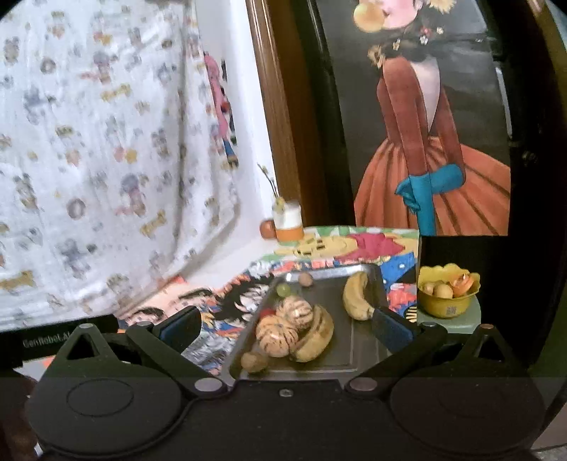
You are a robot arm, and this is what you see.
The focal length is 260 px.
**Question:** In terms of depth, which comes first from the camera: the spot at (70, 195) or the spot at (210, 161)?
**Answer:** the spot at (70, 195)

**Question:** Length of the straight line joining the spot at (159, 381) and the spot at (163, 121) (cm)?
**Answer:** about 56.4 cm

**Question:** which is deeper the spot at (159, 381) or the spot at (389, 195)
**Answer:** the spot at (389, 195)

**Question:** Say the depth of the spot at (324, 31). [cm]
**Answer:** about 73.0 cm

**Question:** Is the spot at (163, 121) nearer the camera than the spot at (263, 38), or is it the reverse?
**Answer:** the spot at (163, 121)

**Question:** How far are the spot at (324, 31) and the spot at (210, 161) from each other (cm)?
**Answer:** about 67.0 cm

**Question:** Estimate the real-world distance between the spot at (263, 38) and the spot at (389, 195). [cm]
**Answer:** about 67.3 cm

